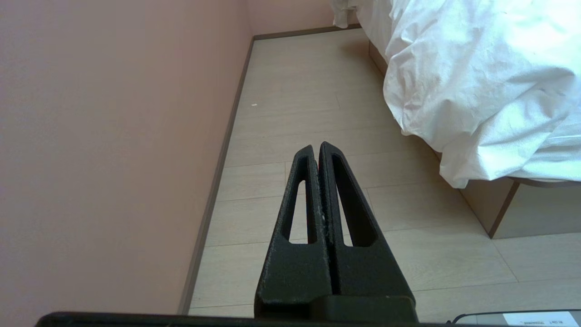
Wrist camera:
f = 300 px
distance camera pixel (120, 52)
Roughly is fine. Reply in plain English.
Answer: Looks like 61cm.
Please report the distance between the lens and pixel (357, 87). Roughly is fine. Reply in plain English.
Answer: The camera is 167cm from pixel (357, 87).
Please tell me the depth of pixel (50, 151) as seen from the camera. Roughly is fine. Reply in plain English.
Answer: That's 42cm.
How far is pixel (50, 151) away from pixel (120, 52)? Roughly is fine. Reply in plain English.
Answer: Approximately 29cm.
What's the camera depth reading for pixel (526, 179)? Roughly is fine. Reply in plain English.
Answer: Estimated at 65cm.
closer to camera: pixel (143, 157) or pixel (224, 288)? Reply in plain English.
Answer: Pixel (143, 157), it seems.
Estimate how far from the lens pixel (305, 22) is. Roughly is fine. Reply in plain English.
Answer: Roughly 248cm from the viewpoint.
Find the real distance, not the image one, between pixel (526, 179) and pixel (224, 288). Roughly is fine. Reply in plain English.
Answer: Around 81cm.
